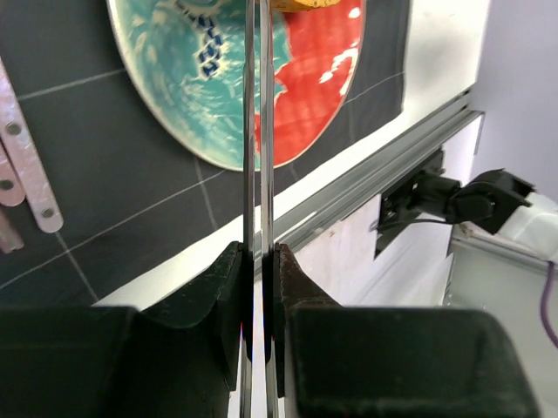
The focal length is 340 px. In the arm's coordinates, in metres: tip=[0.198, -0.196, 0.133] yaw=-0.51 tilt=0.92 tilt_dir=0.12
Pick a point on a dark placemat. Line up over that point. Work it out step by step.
Dark placemat: pixel (138, 199)
Going straight down, the gripper lands at: (136, 190)
Offset right in the image ≈ 0.000 m
Offset up in the image ≈ -0.007 m
Image right, in the arm's axes = (cos(yaw), sin(yaw)) = (cos(-0.51), sin(-0.51)) = (0.873, -0.488)
Image up, in the arm's axes = (-sin(yaw), cos(yaw)) = (0.488, 0.873)
Move = offset right · image right + offset up · image up = 0.000 · (0.873, -0.488) + (-0.007) · (0.488, 0.873) = (-0.003, -0.006) m
New position = tip + move = (0.198, -0.196) + (-0.003, -0.006) = (0.195, -0.202) m
Length of the move = √((-0.003)² + (-0.006)²) = 0.007 m
Lined up already (within 0.02 m)? 0.007 < 0.02, so yes
